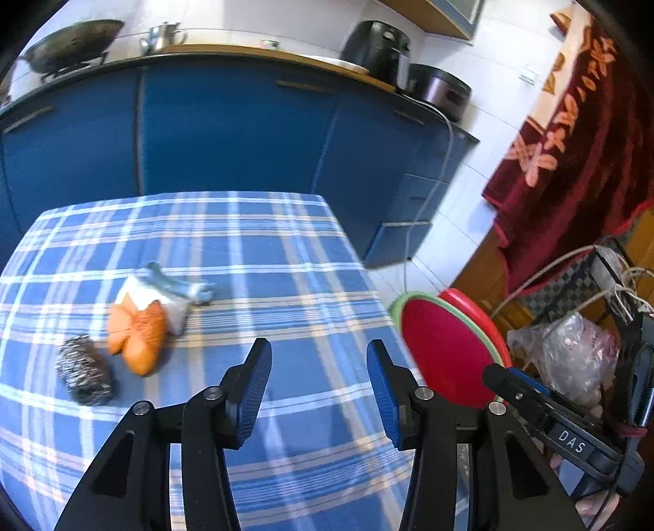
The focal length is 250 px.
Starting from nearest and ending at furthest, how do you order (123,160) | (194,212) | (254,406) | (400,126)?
(254,406), (194,212), (123,160), (400,126)

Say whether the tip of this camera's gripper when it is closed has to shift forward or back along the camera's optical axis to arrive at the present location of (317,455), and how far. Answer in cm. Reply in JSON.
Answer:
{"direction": "forward", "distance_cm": 2.4}

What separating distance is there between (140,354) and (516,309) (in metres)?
1.18

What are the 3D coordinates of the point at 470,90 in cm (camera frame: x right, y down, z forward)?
(61.9, -78.2, 68.5)

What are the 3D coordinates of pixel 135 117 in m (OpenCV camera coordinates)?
(-0.367, -0.320, 0.319)

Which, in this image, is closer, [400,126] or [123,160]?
[123,160]

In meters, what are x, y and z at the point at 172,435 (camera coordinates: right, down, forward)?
(-0.050, 0.053, 0.062)

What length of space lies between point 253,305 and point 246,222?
140 millimetres

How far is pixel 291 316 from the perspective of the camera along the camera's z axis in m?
0.24

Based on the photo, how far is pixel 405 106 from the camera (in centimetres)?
61.4

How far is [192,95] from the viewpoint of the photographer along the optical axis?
35.4 cm

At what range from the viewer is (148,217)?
28.5 centimetres

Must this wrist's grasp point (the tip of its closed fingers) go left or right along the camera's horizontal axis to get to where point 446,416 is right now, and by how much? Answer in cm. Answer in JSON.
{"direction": "right", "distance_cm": 3.9}

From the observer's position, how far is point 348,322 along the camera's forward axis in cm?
25.2

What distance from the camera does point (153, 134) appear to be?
0.37 meters

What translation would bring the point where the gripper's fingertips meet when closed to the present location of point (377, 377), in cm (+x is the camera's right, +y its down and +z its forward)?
(2.3, 0.5, -3.5)

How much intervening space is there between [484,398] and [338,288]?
333mm

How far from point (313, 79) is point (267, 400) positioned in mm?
619

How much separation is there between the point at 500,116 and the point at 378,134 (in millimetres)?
689

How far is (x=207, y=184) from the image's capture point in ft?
1.72

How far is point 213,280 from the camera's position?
0.802ft

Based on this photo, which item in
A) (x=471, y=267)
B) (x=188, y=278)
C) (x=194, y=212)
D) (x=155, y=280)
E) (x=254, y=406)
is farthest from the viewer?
(x=471, y=267)

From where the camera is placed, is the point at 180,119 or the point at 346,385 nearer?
the point at 346,385

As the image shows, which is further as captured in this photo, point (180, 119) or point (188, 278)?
point (180, 119)

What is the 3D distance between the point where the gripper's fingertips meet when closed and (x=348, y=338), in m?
0.11

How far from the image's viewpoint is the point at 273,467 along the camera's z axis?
14.1 centimetres

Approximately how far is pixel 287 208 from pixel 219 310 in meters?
0.21
